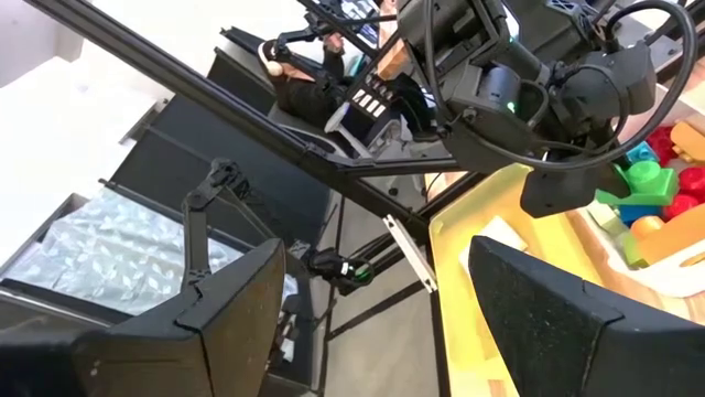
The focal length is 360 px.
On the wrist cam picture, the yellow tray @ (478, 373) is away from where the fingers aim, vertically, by 0.29 m down.
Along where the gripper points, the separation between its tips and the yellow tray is 0.23 m.
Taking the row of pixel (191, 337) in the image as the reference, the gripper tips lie above it.
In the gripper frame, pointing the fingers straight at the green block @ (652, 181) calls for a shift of 0.28 m right and 0.05 m down.
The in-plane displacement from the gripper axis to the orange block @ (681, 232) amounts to 0.27 m right and 0.08 m down.
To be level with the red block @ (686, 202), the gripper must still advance 0.21 m.
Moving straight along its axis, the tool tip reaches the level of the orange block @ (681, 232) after 0.18 m.
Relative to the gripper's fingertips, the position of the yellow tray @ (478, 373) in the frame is lower.
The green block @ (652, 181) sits 0.37 m from the gripper's fingertips.
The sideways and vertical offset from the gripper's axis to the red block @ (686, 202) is 0.30 m right and 0.07 m down.
